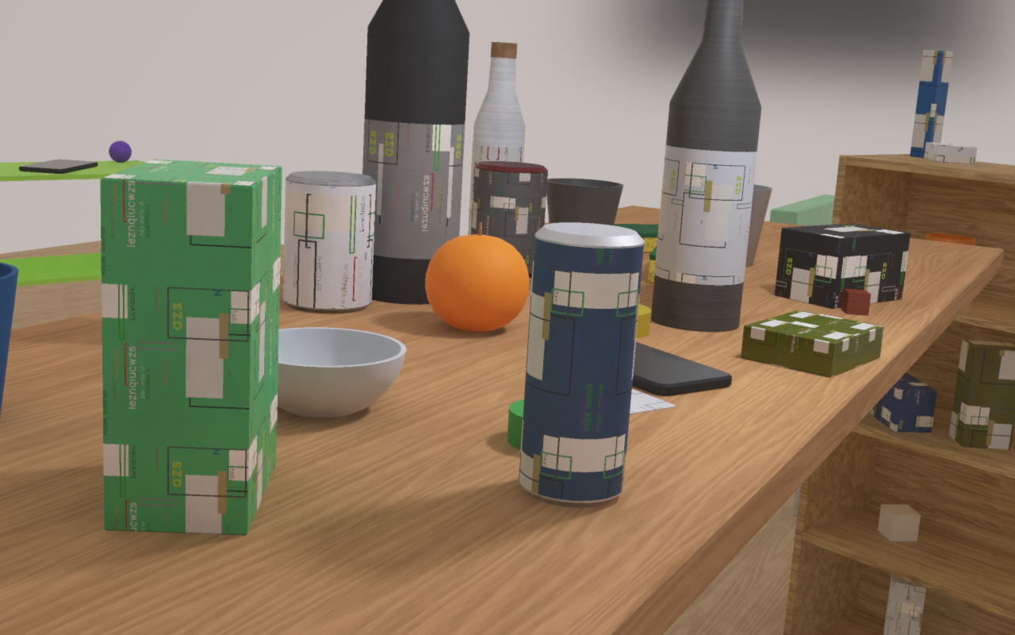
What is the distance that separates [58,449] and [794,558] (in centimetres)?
189.3

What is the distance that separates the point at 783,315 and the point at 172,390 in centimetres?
57.3

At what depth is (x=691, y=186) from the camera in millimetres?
978

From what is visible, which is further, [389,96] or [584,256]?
[389,96]

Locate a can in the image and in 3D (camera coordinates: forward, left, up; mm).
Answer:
[580,363], at (565, -34, -22)

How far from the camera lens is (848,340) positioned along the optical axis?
0.883m

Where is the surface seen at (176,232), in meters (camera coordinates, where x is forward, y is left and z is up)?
(0.497, 0.138, 0.035)

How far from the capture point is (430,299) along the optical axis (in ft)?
3.067

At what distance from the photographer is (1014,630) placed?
2.253 meters

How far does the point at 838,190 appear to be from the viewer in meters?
2.150

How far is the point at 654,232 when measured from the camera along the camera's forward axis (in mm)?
1404

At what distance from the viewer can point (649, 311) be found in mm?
973

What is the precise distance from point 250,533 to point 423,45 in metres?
0.564

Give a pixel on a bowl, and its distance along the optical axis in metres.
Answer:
(335, 382), 0.672 metres

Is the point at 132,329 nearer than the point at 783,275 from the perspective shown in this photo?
Yes

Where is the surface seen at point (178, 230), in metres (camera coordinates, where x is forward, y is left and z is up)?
(0.497, 0.137, 0.036)

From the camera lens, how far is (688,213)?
0.983 meters

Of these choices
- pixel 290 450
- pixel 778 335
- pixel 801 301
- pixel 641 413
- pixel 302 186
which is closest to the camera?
pixel 290 450

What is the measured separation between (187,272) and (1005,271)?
199.5 cm
